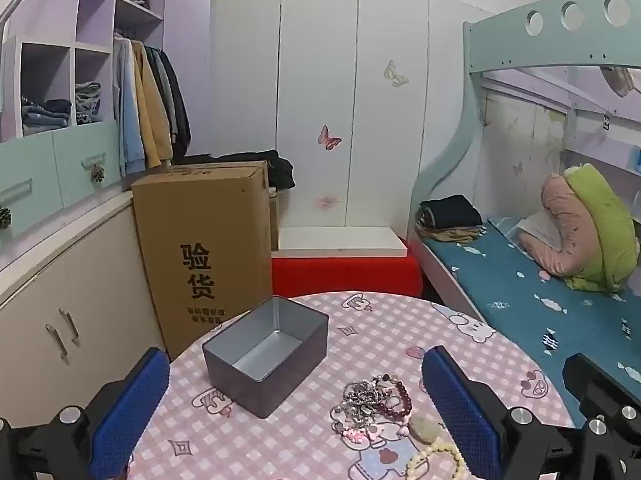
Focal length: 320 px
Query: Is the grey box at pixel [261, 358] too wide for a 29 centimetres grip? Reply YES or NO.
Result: NO.
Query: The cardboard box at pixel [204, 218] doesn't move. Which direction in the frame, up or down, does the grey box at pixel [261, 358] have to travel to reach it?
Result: Up.
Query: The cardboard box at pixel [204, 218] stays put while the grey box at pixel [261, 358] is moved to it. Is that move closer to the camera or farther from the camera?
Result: Farther.
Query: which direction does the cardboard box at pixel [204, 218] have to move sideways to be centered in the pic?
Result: Right.
